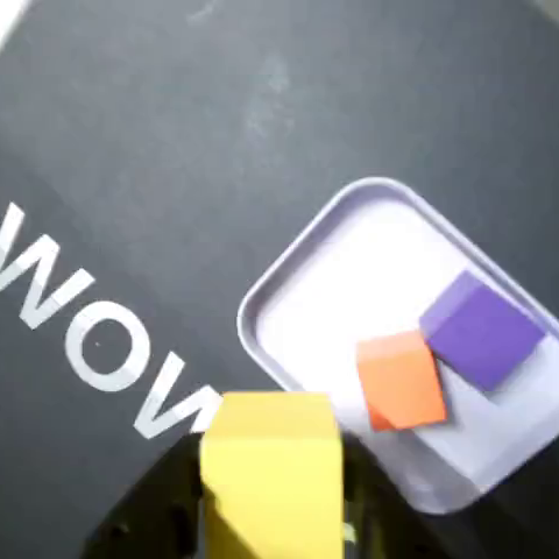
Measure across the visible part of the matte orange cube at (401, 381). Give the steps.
True span ~ 2.6 cm
Edges: (362, 390), (438, 373)
Apparent span = sqrt((438 - 362)**2 + (390 - 373)**2) = 78 px
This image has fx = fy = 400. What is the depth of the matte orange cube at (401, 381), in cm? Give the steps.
Depth = focal length * true span / apparent span = 400 * 2.6 / 78 = 13.3 cm
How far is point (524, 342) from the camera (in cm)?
13.0
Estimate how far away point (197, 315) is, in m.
0.177
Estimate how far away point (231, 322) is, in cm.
17.5
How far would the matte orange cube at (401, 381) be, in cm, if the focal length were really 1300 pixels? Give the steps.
Depth = focal length * true span / apparent span = 1300 * 2.6 / 78 = 43.3 cm
